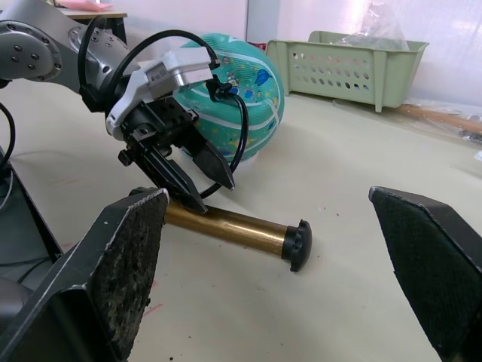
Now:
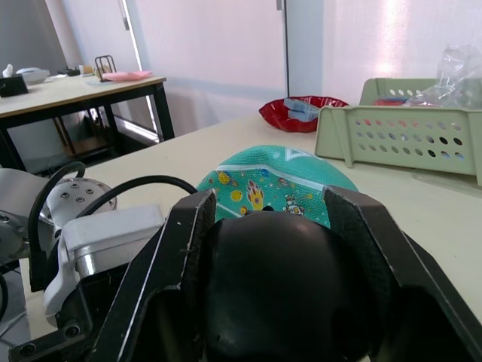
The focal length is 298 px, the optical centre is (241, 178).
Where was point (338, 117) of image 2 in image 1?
[281, 49]
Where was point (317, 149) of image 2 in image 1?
hidden
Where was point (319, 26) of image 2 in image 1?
out of view
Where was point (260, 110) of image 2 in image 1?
hidden
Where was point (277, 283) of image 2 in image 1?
on the gripper
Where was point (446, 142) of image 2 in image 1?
[358, 76]
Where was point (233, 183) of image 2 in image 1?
hidden
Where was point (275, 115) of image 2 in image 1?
hidden
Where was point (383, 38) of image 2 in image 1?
out of view
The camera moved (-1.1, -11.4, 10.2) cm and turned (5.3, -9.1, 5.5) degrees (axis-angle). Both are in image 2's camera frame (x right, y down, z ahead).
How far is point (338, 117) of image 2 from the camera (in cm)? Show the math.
Match in image 1: (281, 49)
Lens distortion: small
With the camera's turn undone = (281, 49) rotated by (-5.3, 9.1, -5.5) degrees = (317, 72)
Shift in y = 72 − 117 = -45 px
Pixels from centre = 72 − 178 = -106 px
Depth = (focal length × move down − pixels from centre × move ahead) ÷ shift = (298 × (-11.4) − (-106) × 10.2) ÷ (-45) = (-3397.2 − (-1081.2)) ÷ (-45) = -2316 ÷ (-45) = 51.5 cm
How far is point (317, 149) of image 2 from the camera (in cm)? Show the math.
Match in image 1: hidden, so can't triangulate
Depth by eye ≈ 58.1 cm
